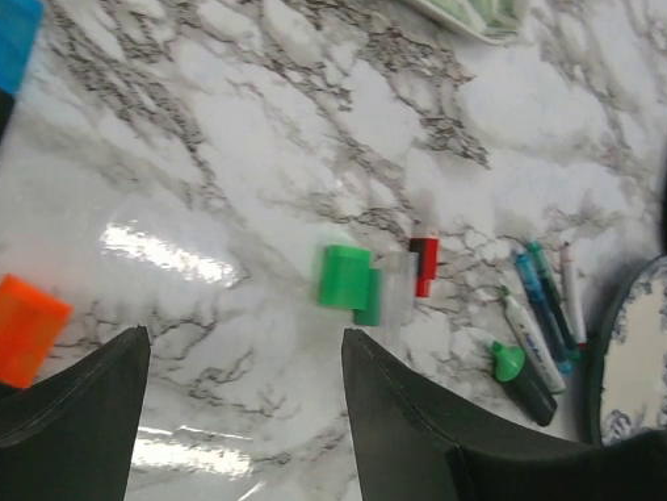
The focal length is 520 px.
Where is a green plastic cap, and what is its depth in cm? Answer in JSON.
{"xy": [510, 358], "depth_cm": 33.2}
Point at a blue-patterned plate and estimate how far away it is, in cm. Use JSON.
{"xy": [638, 371], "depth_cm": 45.7}
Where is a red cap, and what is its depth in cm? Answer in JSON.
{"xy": [8, 341], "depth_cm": 16.9}
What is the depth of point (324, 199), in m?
0.26
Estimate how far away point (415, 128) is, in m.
0.29
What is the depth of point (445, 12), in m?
0.28
